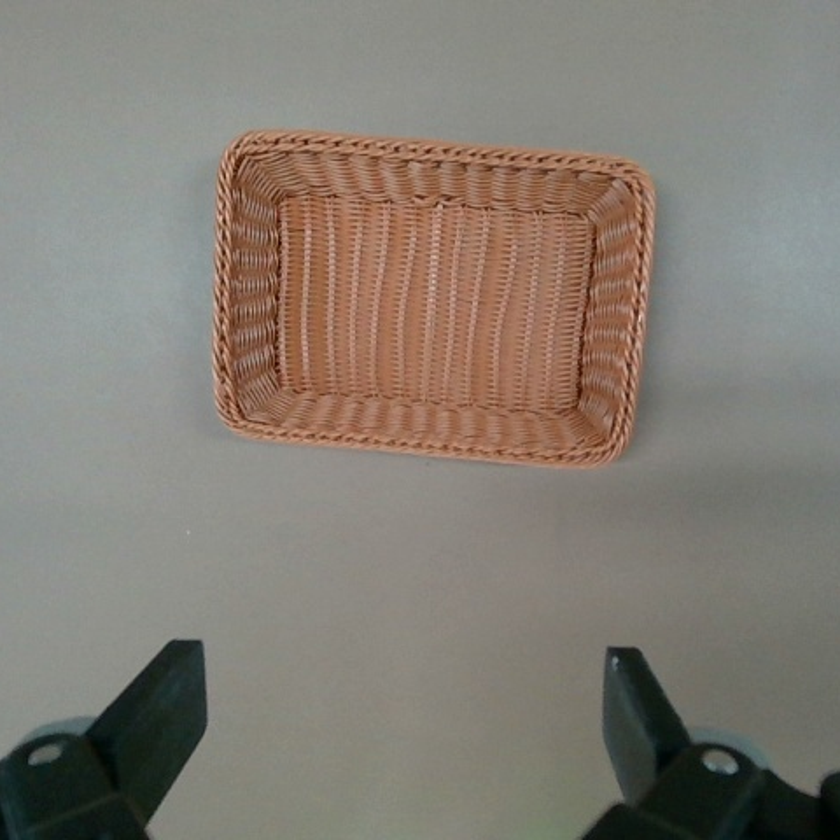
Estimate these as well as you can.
Prompt: the brown basket, width
A: 0.25 meters
B: 2.46 meters
C: 1.14 meters
D: 0.53 meters
Response: A: 0.25 meters

Prompt: The brown basket: how long?
A: 0.35 meters
B: 1.08 meters
C: 0.61 meters
Response: A: 0.35 meters

